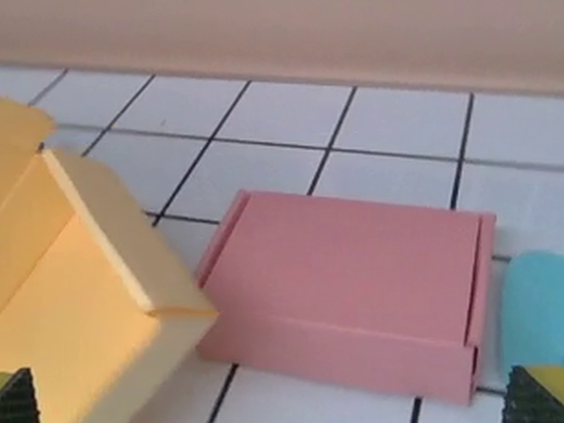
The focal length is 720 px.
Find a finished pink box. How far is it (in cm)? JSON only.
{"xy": [340, 290], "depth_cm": 37.9}
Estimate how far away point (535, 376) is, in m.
0.084
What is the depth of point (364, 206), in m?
0.433
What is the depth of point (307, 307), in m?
0.372
